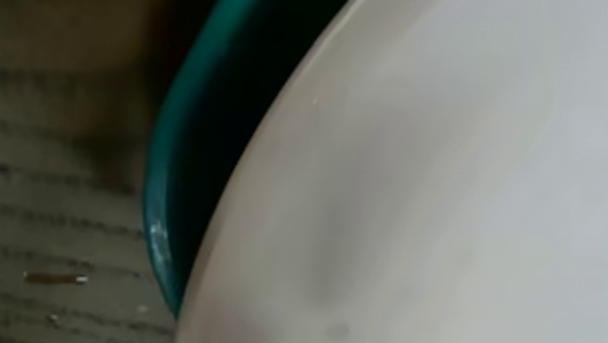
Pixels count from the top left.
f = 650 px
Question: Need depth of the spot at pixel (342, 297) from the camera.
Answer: 10.6 cm

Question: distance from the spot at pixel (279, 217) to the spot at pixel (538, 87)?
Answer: 4.3 cm

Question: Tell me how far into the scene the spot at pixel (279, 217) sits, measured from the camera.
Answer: 9.5 cm

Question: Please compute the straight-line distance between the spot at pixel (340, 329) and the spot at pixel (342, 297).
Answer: 0.6 cm

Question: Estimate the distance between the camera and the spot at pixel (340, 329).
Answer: 10.9 cm

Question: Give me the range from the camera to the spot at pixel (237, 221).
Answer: 8.9 cm

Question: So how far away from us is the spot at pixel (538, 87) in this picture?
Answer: 10.3 cm

